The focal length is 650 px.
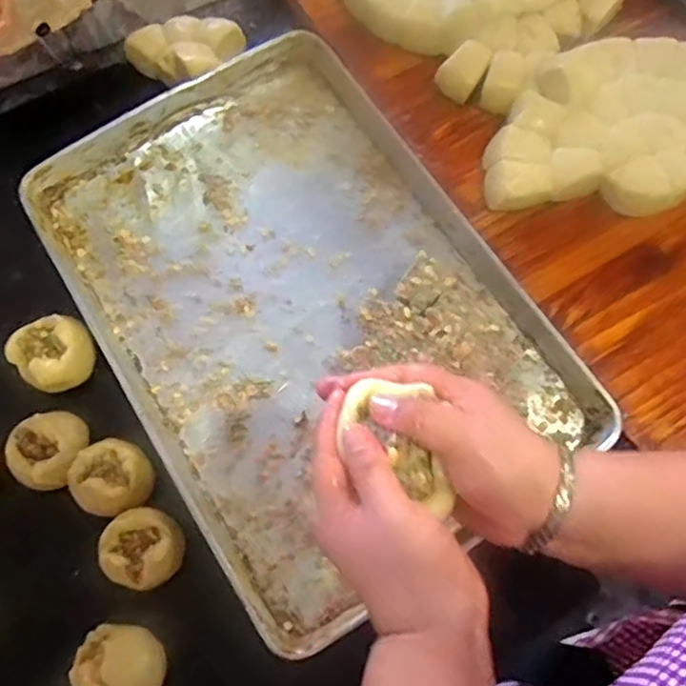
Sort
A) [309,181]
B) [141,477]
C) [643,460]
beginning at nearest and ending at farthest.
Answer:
[643,460]
[141,477]
[309,181]

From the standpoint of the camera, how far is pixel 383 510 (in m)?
0.346

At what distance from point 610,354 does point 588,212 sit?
16.3 cm

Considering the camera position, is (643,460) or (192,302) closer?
(643,460)

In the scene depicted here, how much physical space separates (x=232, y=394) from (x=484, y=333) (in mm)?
272

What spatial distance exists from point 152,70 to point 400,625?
2.495ft

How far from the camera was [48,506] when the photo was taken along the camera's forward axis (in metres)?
0.714

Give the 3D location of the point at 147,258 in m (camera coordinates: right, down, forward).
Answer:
(-0.228, -0.098, 0.759)

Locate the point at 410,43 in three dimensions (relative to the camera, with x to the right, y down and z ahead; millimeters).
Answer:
(83, -369, 804)

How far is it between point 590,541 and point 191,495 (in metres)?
0.395

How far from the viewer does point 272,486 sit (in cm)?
67.4

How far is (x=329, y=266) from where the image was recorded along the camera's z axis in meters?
0.760

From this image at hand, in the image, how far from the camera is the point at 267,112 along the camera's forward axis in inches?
32.23

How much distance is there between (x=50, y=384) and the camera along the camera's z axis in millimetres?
681

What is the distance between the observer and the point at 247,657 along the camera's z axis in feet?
2.280

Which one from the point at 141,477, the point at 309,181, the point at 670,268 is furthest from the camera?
the point at 309,181

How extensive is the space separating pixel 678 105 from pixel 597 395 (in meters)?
0.355

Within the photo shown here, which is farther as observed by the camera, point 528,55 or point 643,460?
point 528,55

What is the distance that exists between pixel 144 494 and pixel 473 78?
1.928 ft

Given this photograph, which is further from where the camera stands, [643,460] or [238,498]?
[238,498]

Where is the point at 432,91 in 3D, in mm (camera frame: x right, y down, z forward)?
(106, -300, 780)

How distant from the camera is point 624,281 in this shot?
701mm

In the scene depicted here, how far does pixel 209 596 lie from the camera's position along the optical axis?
2.317ft
